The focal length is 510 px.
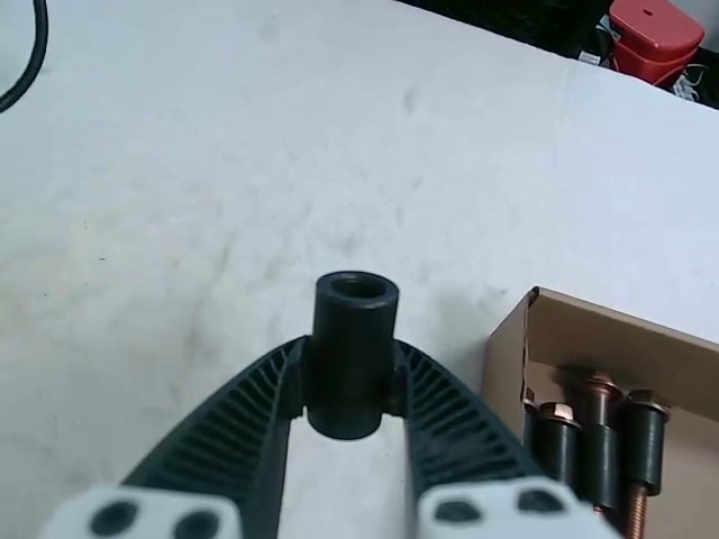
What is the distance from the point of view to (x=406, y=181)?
0.31 m

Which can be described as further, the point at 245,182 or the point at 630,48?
the point at 630,48

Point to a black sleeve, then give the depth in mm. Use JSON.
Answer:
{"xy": [352, 338], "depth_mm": 120}

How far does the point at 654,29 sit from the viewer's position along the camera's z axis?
47.26 inches

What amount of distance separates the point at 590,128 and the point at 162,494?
38.6 centimetres

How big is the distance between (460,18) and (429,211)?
1.543 ft

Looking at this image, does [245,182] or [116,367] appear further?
[245,182]

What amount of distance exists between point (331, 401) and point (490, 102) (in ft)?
1.00

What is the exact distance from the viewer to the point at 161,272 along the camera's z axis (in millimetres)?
240

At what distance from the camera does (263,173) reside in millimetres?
287

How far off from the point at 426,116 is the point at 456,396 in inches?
10.79

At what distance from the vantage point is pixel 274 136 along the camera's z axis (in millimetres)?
306

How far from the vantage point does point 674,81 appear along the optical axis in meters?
1.32

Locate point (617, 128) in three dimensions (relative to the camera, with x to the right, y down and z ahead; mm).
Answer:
(187, -107, 387)

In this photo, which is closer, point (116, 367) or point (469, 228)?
point (116, 367)

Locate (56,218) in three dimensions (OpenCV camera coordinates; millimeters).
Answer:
(-151, -25, 245)

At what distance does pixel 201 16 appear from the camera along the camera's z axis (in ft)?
1.18

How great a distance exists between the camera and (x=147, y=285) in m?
0.23
